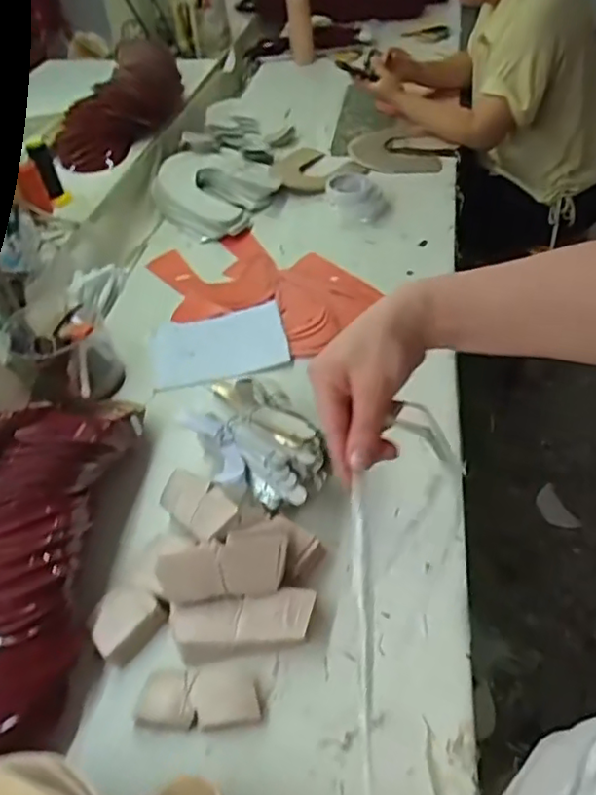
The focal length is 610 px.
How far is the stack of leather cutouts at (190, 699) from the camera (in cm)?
61.7
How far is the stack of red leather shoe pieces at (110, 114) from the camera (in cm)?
133.2
